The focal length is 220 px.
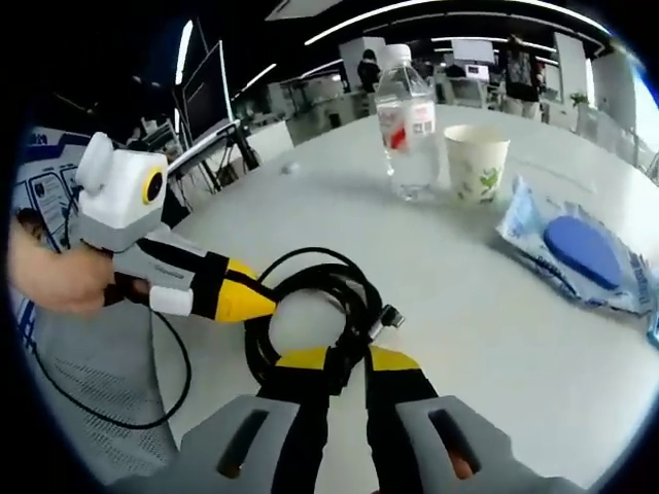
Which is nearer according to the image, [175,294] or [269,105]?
[175,294]

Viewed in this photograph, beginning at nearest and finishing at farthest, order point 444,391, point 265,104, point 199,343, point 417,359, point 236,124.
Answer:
point 444,391 → point 417,359 → point 199,343 → point 236,124 → point 265,104

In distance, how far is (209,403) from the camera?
11.6cm

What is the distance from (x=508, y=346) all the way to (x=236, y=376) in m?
0.196

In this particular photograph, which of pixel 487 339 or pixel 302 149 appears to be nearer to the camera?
pixel 487 339

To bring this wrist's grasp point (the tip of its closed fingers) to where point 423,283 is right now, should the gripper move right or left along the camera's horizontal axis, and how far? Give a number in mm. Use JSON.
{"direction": "right", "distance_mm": 50}

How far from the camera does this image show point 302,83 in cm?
370.8

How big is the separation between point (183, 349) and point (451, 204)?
1.069 feet

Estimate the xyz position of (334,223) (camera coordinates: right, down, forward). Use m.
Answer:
(-0.010, -0.031, 0.243)

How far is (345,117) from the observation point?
3724 millimetres

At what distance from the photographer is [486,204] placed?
184 mm

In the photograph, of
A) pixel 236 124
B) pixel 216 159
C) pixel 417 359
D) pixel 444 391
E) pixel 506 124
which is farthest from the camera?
pixel 216 159

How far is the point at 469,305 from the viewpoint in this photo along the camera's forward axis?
0.435 ft

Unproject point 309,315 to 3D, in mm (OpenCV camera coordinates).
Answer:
(-26, 50, 162)

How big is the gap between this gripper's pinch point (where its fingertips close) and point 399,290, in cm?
5.1

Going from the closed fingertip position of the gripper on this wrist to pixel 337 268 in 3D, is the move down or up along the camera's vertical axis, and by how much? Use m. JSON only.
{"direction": "up", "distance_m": 0.042}

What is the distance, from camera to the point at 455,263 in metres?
0.161

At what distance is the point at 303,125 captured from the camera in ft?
13.367

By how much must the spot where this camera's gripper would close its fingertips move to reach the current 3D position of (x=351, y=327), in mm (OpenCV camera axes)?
(-6, -4, 12)

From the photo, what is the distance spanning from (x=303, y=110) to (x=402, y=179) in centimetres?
495.5

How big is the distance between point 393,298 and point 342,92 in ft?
16.068

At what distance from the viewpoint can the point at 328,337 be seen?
0.145 meters

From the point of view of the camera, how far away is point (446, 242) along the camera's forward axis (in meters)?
0.180

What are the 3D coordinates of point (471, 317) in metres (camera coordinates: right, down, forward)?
(0.087, 0.045, 0.125)

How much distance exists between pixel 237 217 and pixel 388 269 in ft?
0.911

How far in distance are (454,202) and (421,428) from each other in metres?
0.218

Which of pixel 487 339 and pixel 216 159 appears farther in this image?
pixel 216 159
